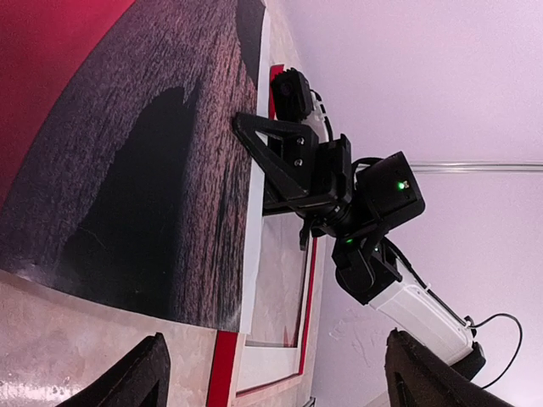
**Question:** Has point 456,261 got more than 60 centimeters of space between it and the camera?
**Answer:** yes

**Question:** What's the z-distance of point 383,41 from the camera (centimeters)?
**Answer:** 53.3 centimeters

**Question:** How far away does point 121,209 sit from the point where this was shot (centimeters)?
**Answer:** 11.3 centimeters

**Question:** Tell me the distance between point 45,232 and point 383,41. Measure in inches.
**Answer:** 25.6 inches

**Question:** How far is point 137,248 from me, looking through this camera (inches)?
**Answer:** 4.6 inches

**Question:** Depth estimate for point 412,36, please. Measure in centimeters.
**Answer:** 50.3 centimeters

